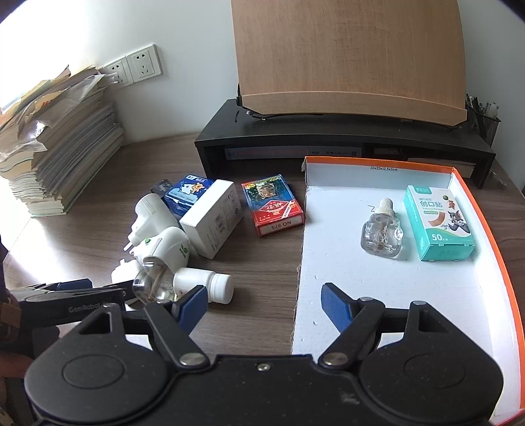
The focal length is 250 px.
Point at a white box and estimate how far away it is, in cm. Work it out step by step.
Position in the image: (216, 213)
Opposite edges: (192, 244), (234, 186)
Apparent size = sqrt((234 - 192)**2 + (244 - 186)**2) = 72 px
Actual size ~ 8.4 cm
Distance from the camera = focal length * actual size / apparent size = 250 * 8.4 / 72 = 29.2 cm
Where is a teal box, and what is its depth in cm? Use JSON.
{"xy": [440, 228], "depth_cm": 22.2}
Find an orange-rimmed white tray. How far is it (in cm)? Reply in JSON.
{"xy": [463, 299], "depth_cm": 19.1}
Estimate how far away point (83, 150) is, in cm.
43.8
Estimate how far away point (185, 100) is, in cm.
49.5
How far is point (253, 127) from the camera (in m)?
0.338
